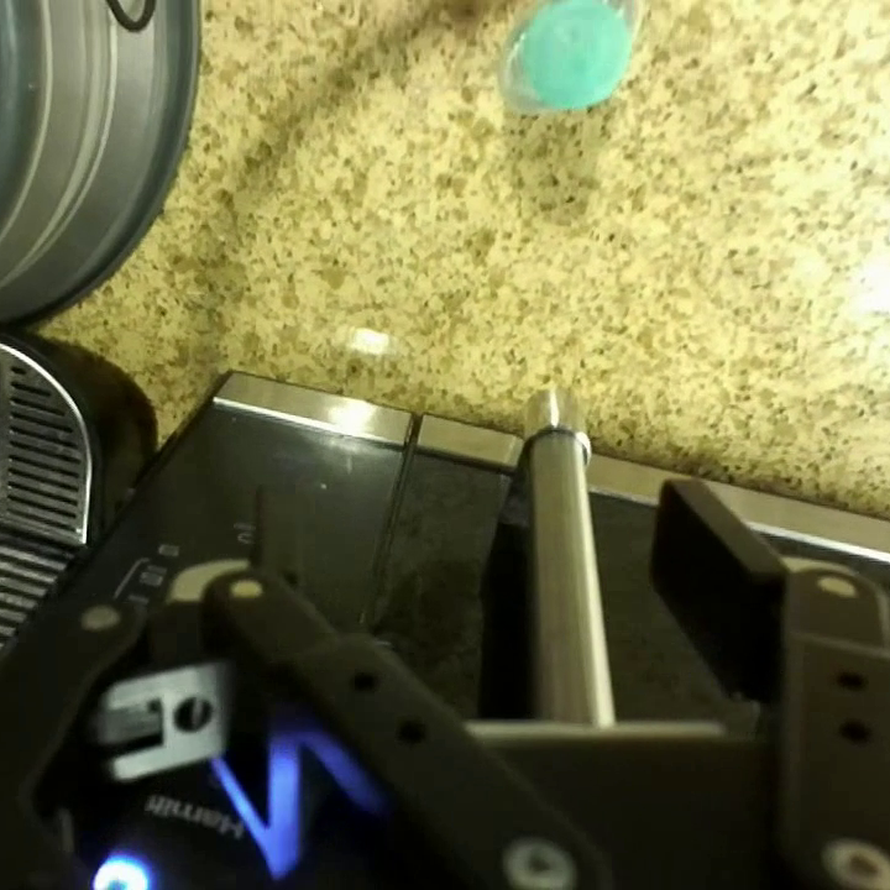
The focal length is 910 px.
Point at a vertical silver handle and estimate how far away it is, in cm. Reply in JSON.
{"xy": [565, 585], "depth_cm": 20.8}
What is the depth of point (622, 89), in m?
0.302
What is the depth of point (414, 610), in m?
0.245
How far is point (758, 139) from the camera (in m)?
0.301
